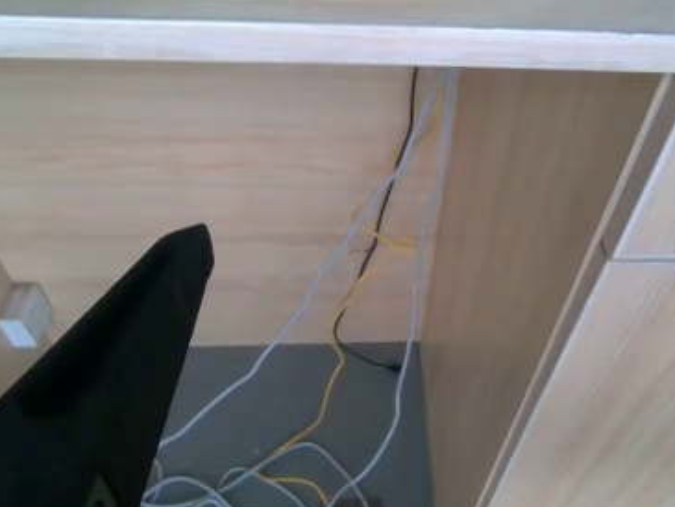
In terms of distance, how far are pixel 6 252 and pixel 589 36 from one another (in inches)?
41.85

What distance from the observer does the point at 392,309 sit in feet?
3.830

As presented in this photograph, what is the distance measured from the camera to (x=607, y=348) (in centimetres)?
43.6

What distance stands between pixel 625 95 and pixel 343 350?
954 mm

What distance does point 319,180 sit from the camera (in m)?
0.948

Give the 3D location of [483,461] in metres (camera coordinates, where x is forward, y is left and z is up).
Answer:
(0.676, -0.166, -0.238)

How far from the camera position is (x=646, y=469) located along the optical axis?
0.589m

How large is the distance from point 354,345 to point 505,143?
0.737 meters

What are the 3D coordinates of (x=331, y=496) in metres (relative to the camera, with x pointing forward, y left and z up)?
(1.059, 0.009, -0.426)

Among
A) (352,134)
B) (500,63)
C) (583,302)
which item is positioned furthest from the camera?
(352,134)

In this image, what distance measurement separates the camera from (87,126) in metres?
0.899

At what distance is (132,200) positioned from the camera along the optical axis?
0.998 metres

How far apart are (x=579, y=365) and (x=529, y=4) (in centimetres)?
28.6

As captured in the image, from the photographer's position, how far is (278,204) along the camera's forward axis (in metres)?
0.988

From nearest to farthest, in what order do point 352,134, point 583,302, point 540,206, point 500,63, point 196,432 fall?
point 500,63 → point 583,302 → point 540,206 → point 352,134 → point 196,432

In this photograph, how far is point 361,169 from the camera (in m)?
0.924

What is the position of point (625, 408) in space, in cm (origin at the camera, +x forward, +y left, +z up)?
(49.7, -24.8, -13.3)

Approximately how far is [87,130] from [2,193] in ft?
0.651

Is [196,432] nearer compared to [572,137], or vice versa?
[572,137]

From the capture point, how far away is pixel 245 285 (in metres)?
1.133

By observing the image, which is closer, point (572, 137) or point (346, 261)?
point (572, 137)

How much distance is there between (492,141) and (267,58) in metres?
0.394

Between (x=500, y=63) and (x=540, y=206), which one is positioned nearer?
(x=500, y=63)
